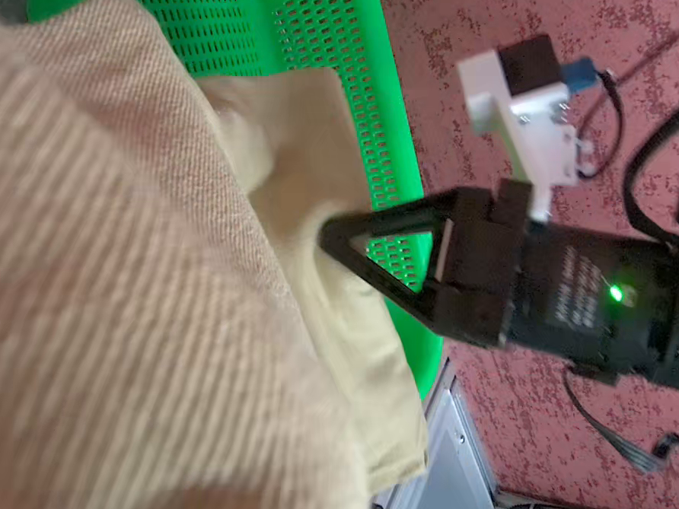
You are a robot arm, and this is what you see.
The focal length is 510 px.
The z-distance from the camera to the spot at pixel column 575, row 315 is 22.2 centimetres.
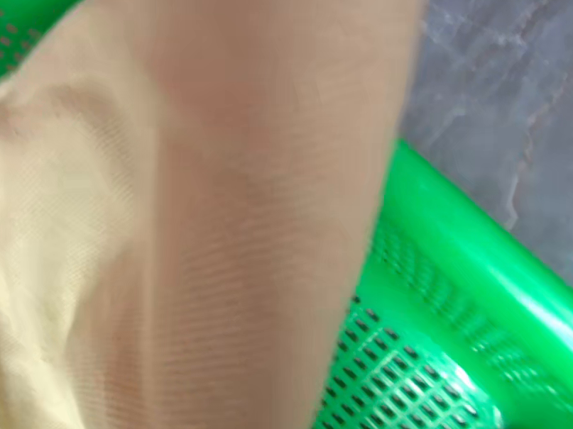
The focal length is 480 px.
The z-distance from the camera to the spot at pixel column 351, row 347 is 22.3 centimetres.
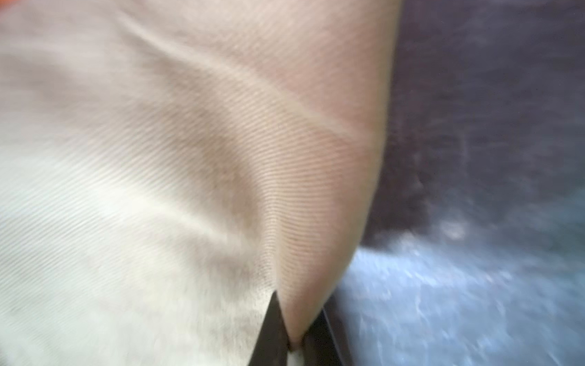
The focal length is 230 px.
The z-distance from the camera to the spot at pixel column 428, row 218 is 9.5 centimetres.
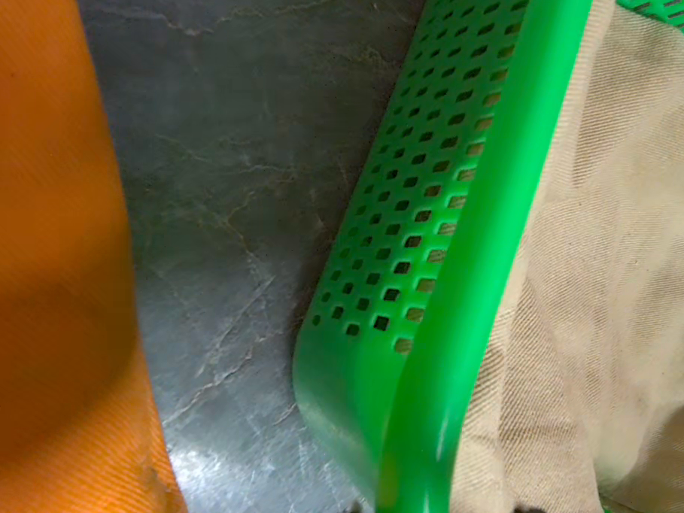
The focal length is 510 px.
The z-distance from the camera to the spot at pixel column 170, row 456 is 16.3 centimetres.
